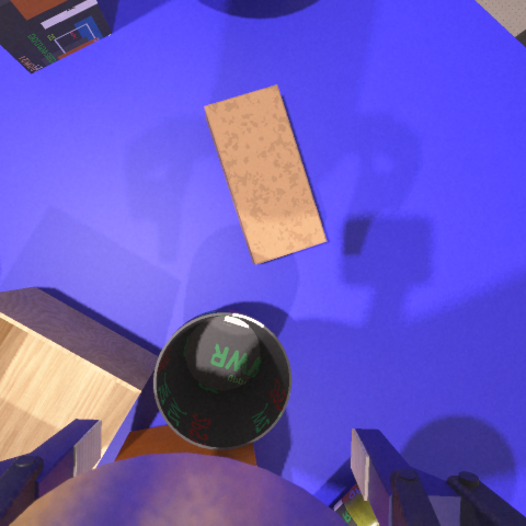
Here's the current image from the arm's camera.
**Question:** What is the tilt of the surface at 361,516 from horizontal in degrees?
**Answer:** 51

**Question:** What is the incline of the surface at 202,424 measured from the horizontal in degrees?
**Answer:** 84

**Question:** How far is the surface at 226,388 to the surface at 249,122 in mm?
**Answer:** 137

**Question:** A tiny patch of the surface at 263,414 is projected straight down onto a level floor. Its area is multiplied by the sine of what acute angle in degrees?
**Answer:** 5

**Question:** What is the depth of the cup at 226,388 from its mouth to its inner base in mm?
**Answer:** 50

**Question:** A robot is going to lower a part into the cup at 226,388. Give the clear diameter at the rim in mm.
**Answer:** 54

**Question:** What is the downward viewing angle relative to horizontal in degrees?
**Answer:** 84

